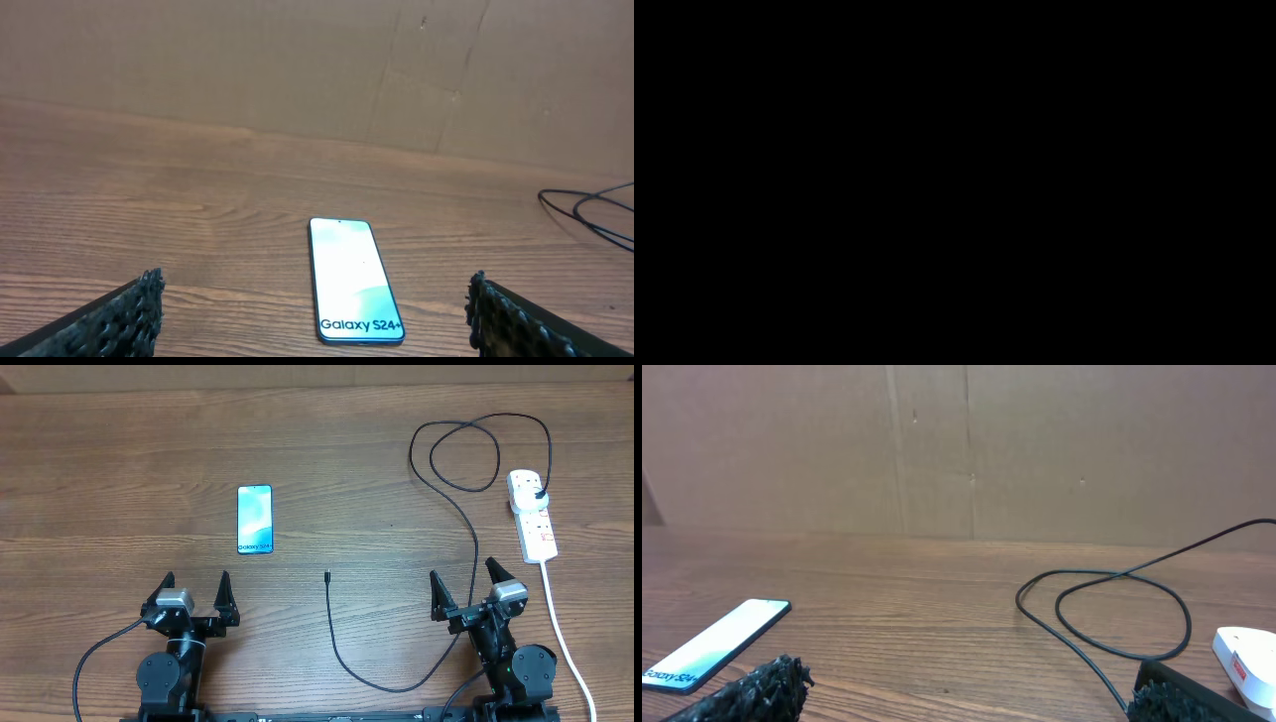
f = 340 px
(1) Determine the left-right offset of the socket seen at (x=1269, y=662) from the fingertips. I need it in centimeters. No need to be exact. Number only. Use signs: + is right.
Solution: +24
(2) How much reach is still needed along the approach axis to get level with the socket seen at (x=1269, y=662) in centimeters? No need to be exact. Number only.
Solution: 14
